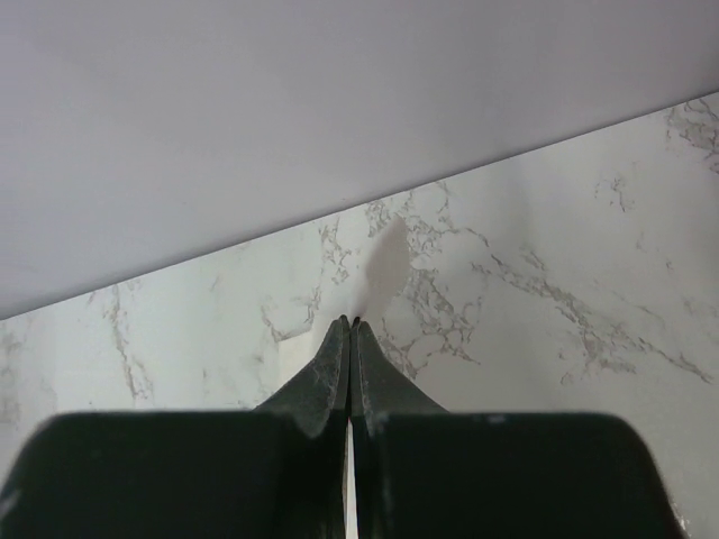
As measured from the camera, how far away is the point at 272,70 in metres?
0.170

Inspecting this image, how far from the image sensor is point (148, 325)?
1.168ft

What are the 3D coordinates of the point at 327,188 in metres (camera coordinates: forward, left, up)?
(0.269, 0.018, 0.050)

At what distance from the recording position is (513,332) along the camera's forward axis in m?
0.232

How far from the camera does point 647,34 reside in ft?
0.562

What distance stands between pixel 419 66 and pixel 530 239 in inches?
4.46

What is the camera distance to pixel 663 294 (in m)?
0.206

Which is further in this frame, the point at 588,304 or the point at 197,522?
the point at 588,304

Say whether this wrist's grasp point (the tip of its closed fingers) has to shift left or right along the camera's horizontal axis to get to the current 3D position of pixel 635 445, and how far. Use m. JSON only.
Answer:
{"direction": "right", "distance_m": 0.023}

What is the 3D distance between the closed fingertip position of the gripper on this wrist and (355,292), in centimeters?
13.0

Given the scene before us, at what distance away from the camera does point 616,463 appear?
3.1 cm

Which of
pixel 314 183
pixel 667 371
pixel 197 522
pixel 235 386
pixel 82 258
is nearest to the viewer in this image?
pixel 197 522

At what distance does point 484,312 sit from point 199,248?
0.222m

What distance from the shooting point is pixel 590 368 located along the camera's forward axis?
213mm

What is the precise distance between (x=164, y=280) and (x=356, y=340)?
0.931 feet

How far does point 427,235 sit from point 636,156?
0.115m

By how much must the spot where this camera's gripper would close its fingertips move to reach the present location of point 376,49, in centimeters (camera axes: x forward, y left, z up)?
(1.6, -0.9, 10.4)

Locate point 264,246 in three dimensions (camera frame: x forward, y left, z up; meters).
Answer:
(0.319, 0.067, 0.017)

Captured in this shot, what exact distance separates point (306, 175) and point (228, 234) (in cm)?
10.0

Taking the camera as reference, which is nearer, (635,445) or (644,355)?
(635,445)

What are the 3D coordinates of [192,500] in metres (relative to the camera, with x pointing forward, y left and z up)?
(0.030, 0.011, -0.016)

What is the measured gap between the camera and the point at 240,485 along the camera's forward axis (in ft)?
0.101

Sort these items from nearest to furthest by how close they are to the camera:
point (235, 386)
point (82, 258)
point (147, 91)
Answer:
point (147, 91) → point (235, 386) → point (82, 258)

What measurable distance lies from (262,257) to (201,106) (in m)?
0.145

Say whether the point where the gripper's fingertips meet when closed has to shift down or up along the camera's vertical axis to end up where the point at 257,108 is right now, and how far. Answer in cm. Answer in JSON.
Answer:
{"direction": "up", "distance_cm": 9.1}

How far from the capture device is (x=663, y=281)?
0.207 meters

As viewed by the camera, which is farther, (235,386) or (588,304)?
(235,386)
